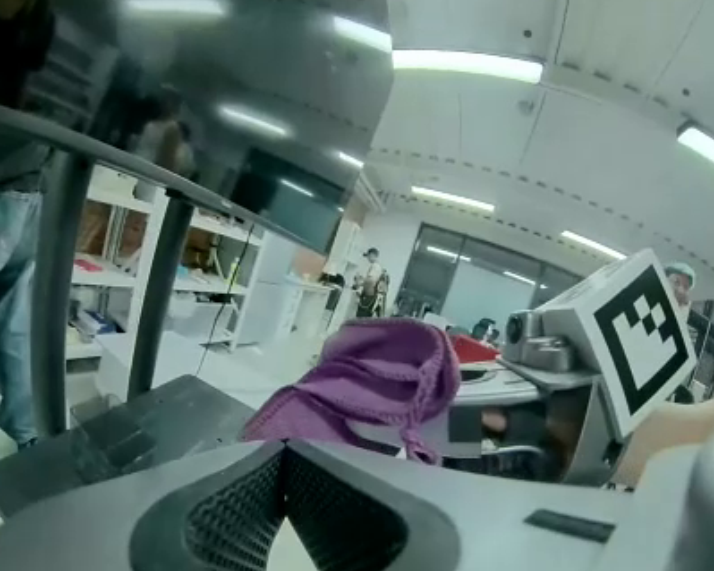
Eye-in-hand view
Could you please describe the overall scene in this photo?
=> The photo shows an indoor workspace, seen through a wide-angle lens, with a purple cloth just beyond the gripper. A large dark screen on a stand is at the upper left, with white shelves behind it, and a white block with a black-and-white marker is on the right. Long lights run across the ceiling, and a few people can be seen further back.
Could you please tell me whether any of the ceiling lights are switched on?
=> Yes, several of the ceiling lights are glowing.
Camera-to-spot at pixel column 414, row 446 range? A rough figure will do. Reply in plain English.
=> Around 127 mm.
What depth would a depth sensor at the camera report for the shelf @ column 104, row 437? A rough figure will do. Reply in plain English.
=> Roughly 180 mm from the viewpoint.
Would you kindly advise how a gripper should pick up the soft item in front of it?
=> Gently pinch a raised fold of the fabric and lift it slowly so it doesn't snag.
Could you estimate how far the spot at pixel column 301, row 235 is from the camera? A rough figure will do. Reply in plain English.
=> I'd estimate 628 mm.
